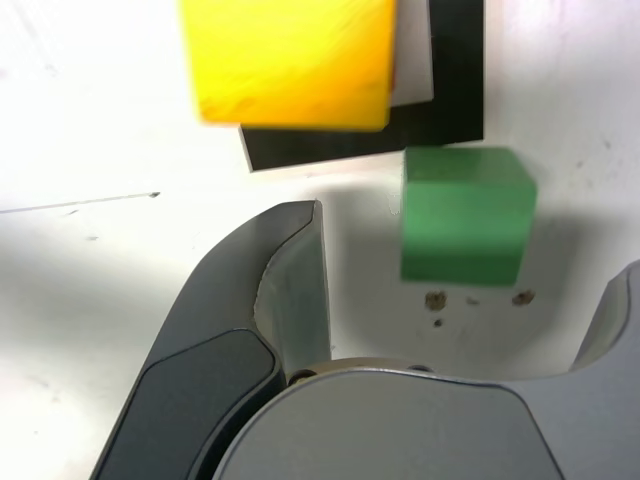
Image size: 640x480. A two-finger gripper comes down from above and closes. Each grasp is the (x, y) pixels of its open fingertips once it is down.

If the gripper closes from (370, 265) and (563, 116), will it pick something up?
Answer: Yes

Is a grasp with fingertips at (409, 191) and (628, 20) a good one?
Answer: No

